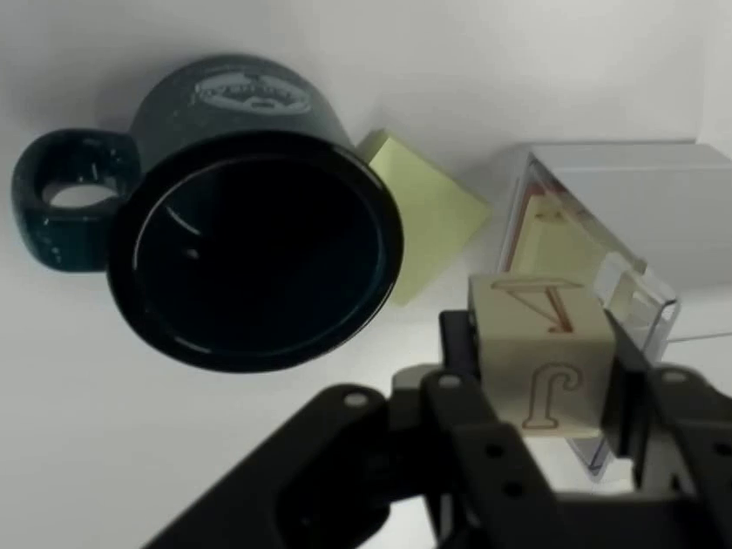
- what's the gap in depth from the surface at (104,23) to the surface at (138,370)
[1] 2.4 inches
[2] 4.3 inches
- 2
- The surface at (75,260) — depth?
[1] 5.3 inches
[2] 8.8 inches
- 2
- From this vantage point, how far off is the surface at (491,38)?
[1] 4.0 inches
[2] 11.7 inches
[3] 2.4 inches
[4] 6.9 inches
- 2
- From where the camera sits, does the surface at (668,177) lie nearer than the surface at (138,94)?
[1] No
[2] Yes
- 1
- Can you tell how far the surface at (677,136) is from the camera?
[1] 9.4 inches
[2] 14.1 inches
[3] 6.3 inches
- 2
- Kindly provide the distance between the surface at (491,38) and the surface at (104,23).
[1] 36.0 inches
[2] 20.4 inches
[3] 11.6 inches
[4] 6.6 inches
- 4
